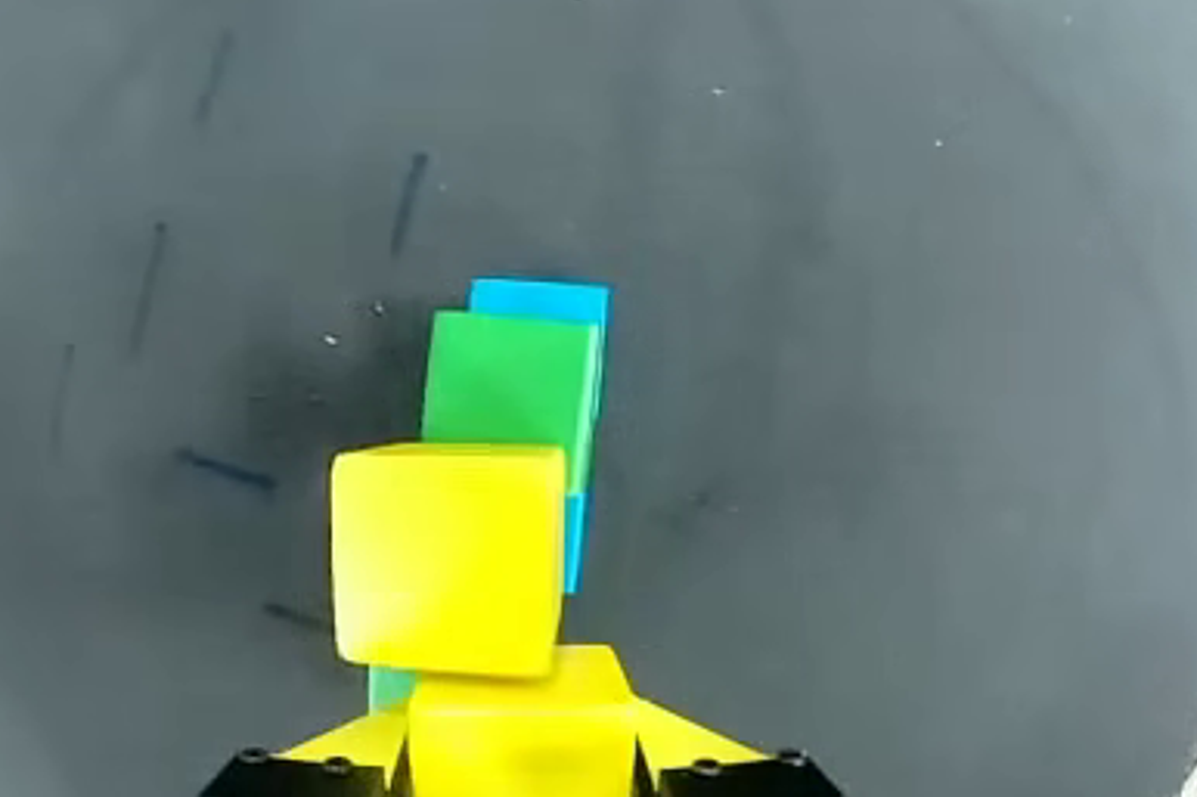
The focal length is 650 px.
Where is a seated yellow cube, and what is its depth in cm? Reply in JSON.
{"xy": [444, 559], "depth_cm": 8.6}
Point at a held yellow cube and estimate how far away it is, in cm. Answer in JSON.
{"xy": [519, 792], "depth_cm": 8.4}
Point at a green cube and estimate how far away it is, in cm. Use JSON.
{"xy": [519, 386], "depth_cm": 11.4}
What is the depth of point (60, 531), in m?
0.192
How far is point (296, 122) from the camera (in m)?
0.175
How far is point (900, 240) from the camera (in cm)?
15.9
